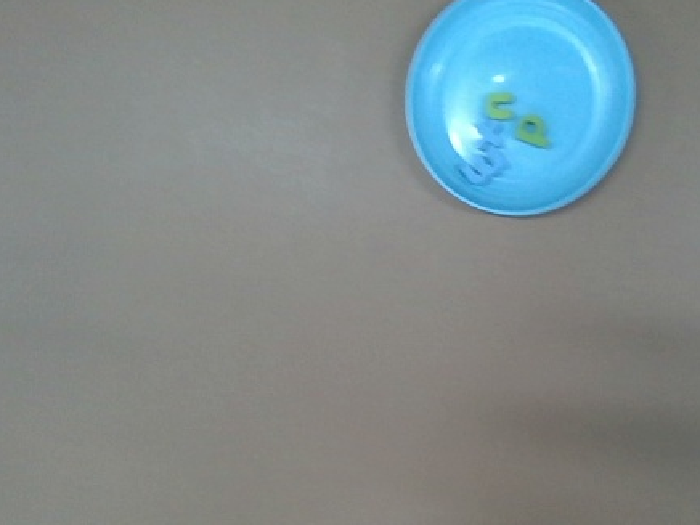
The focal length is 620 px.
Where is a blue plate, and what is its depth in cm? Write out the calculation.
Location: (461, 121)
Endpoints: (405, 97), (636, 97)
Span in pixels = 636 - 405 = 231 px
Physical span ≈ 20.3 cm
Distance from the camera = focal length × physical span / span in pixels = 620 × 20.3 / 231 = 54.5 cm
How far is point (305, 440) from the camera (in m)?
0.655
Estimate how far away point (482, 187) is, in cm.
57.9
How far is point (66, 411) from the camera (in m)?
0.671
